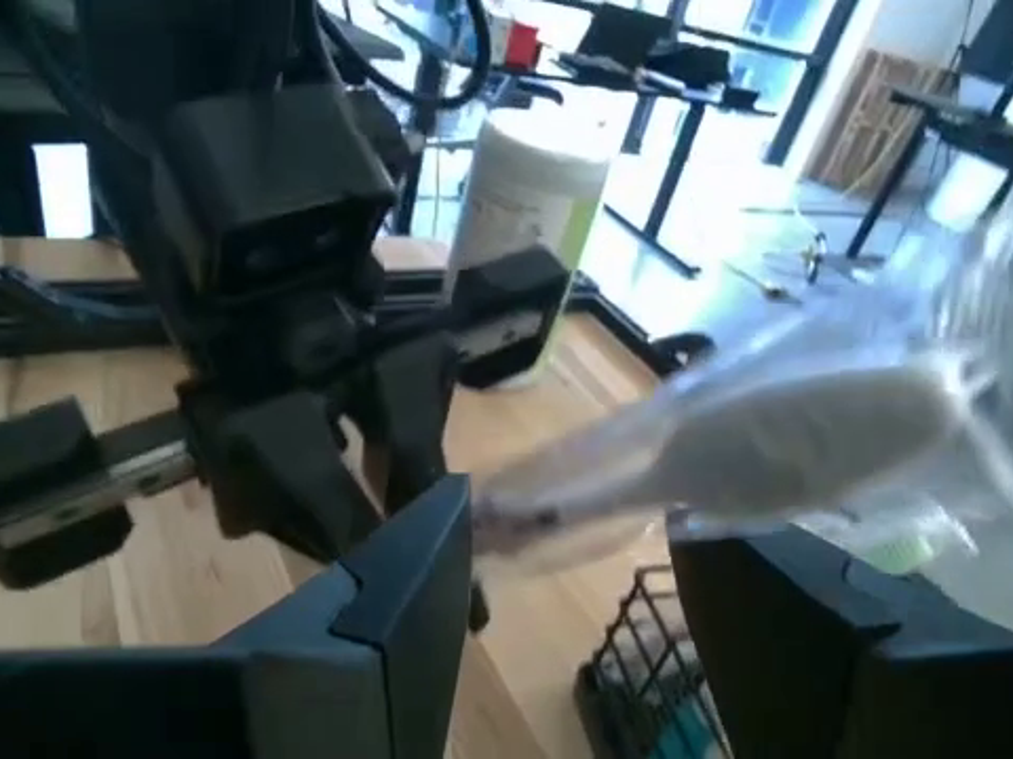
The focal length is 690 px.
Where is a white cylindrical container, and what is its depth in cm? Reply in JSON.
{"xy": [541, 157], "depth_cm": 49.1}
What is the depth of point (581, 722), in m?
0.37
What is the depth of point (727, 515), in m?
0.08
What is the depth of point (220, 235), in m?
0.16
